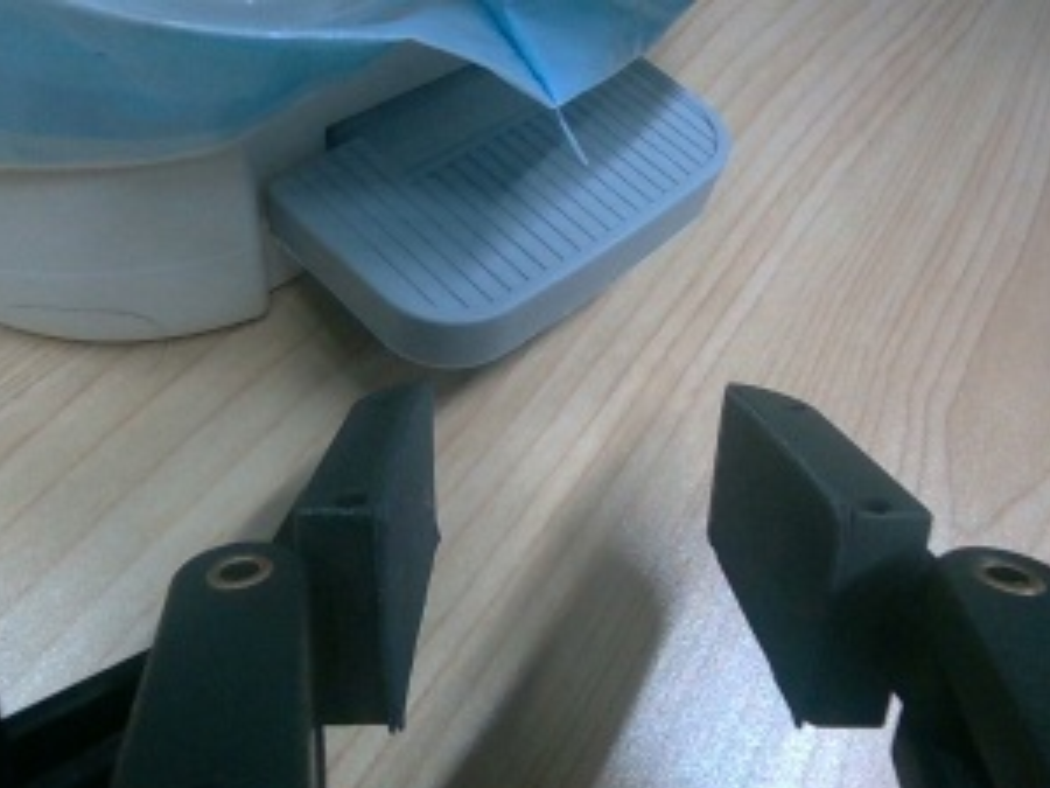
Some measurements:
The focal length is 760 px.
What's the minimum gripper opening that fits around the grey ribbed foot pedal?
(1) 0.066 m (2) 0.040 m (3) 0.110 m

(2)

